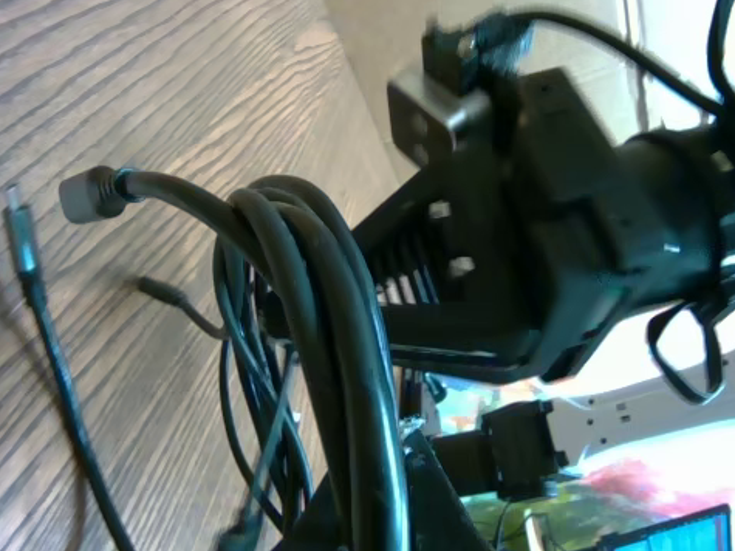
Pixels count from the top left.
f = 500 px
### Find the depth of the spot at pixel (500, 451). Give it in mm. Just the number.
447

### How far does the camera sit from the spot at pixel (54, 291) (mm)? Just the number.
207

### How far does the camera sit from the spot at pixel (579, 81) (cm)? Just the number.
77.9

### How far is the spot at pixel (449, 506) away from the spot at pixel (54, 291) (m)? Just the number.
0.199

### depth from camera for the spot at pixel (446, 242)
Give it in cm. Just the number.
15.5

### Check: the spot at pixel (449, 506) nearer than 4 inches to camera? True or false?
true

